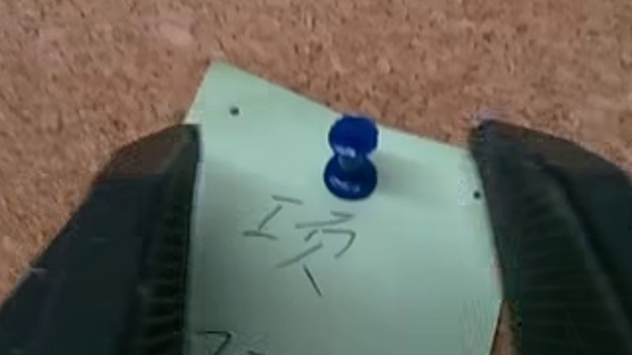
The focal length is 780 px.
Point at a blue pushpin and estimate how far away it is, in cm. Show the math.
Pixel: (350, 176)
Edge pixels: (349, 198), (353, 115)
Span in the image = √((353 - 349)² + (198 - 115)²) = 83 px
True span ≈ 1.2 cm
Depth = focal length × true span / span in the image = 780 × 1.2 / 83 = 11.3 cm
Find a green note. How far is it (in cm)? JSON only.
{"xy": [344, 314], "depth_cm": 9.7}
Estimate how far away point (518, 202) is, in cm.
9.5
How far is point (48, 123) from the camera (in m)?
0.120
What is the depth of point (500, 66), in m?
0.125
